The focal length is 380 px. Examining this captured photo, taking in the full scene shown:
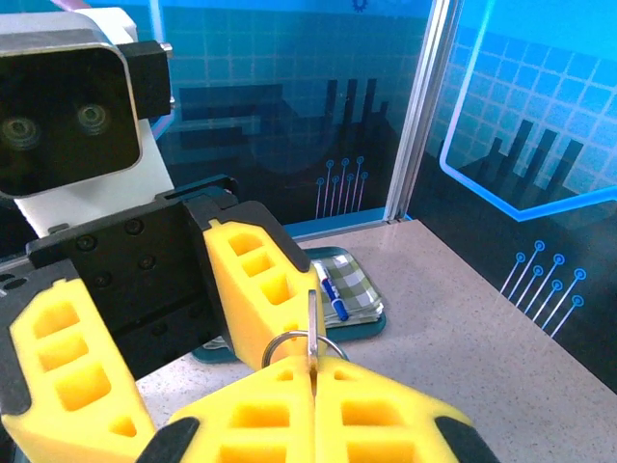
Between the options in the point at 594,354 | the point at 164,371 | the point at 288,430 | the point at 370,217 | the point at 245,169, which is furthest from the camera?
the point at 370,217

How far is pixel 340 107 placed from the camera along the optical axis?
2.398 feet

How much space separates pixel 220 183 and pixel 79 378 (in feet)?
0.308

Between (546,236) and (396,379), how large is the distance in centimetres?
33.7

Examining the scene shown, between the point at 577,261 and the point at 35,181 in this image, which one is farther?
the point at 577,261

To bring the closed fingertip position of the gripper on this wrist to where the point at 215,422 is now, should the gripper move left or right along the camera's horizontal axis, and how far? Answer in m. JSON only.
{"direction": "left", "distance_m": 0.017}

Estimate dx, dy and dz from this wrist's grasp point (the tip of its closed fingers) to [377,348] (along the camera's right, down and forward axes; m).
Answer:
(0.102, 0.138, 0.482)

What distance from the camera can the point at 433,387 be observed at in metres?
0.528

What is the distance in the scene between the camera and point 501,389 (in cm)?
53.5

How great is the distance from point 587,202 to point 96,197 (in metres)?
0.629

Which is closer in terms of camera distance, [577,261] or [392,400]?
[392,400]

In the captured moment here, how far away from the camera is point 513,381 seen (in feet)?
1.793

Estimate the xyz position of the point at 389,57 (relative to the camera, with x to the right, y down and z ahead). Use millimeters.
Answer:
(152, -338, 713)

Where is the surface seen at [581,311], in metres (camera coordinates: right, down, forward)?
(0.416, 0.116, 0.572)

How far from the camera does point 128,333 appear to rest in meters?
0.144

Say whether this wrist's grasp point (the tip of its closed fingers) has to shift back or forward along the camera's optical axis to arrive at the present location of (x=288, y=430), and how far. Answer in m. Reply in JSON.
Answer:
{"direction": "back", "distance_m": 0.032}

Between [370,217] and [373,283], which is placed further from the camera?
[370,217]

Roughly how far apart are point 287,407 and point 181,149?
641 millimetres

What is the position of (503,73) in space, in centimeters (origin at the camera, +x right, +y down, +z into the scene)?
(32.5, -27.1, 62.8)

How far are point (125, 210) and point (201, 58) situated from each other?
0.525 meters

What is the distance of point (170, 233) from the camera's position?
142mm

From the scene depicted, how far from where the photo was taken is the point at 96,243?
0.127 m

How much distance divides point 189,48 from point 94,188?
514 mm

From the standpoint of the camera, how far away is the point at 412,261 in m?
0.756

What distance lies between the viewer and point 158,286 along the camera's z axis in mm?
148

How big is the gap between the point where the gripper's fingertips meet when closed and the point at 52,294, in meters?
0.079

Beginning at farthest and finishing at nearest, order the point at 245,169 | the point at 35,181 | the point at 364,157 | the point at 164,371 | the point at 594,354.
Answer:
the point at 364,157 > the point at 245,169 > the point at 594,354 > the point at 164,371 > the point at 35,181
